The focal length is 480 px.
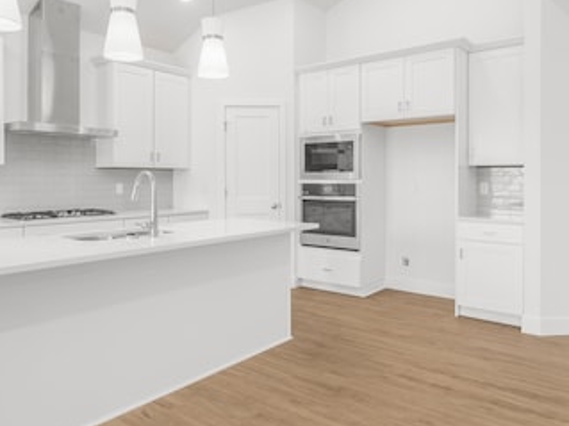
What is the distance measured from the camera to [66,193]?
4883 mm

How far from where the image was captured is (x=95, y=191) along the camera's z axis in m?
5.16

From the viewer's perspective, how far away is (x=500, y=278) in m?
4.36

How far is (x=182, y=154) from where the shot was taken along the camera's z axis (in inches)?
225

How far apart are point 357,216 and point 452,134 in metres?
1.32

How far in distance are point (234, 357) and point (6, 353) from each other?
161 cm

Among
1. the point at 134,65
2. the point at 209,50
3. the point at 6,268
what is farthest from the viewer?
the point at 134,65

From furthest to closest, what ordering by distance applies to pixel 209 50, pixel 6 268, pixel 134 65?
pixel 134 65 → pixel 209 50 → pixel 6 268

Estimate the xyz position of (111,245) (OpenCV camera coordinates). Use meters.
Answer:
(-0.95, 0.17, 2.55)

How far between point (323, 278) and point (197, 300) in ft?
8.28

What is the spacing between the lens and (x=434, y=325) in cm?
436

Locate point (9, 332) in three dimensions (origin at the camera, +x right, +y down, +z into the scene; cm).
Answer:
(-128, 55, 216)

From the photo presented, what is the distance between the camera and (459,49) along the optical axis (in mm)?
4511

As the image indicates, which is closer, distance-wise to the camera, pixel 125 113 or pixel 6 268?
pixel 6 268

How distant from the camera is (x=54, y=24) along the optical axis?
4306 mm

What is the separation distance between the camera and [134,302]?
272 cm

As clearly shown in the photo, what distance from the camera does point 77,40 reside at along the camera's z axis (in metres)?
4.47

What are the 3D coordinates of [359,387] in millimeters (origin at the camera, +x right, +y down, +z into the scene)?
(454, 1078, 3065)

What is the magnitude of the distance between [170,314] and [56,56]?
9.65 feet

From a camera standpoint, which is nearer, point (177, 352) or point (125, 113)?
point (177, 352)

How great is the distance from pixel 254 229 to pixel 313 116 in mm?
2421

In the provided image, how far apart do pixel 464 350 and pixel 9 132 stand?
4.38 m

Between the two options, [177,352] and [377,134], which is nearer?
[177,352]
